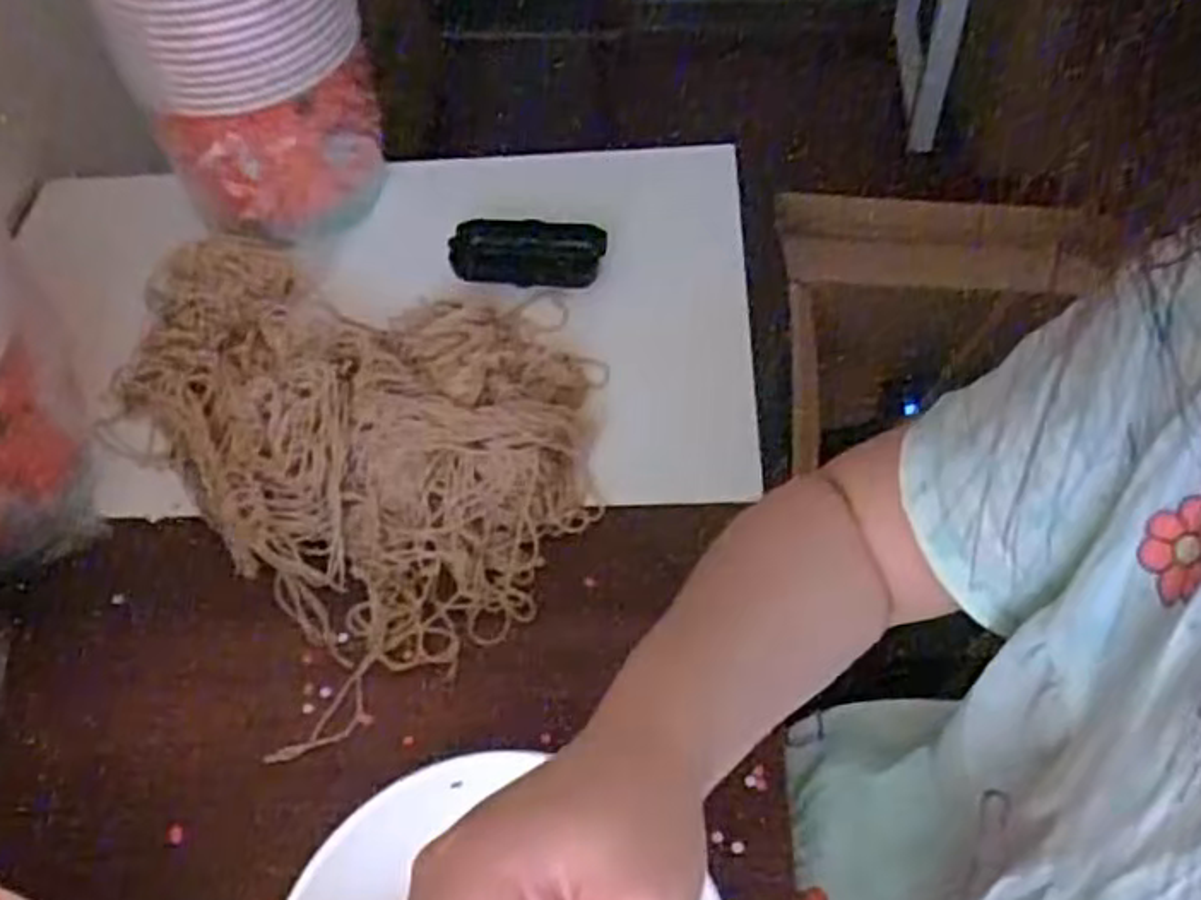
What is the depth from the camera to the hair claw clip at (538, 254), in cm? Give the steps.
Edge pixels: (448, 249), (605, 256)
Actual size parallel to the image plane ~ 11.7 cm
Apparent size = sqrt((605 - 448)**2 + (256 - 249)**2) = 157 px
Focal length ~ 1050 px
Depth = focal length * actual size / apparent size = 1050 * 11.7 / 157 = 78.2 cm
